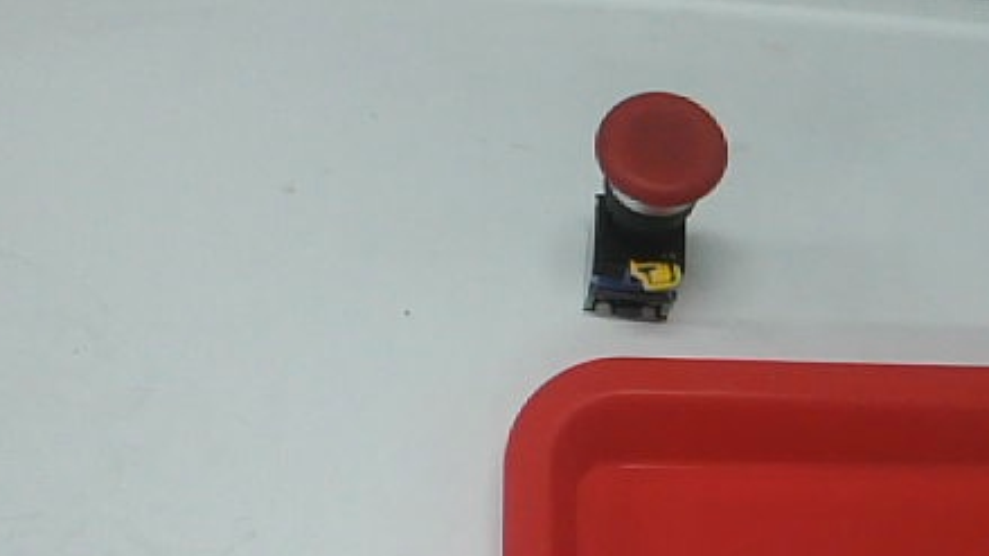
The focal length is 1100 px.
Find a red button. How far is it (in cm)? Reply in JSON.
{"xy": [658, 145], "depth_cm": 32.1}
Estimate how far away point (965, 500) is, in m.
0.366
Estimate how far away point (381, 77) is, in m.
0.416
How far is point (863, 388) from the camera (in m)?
0.347
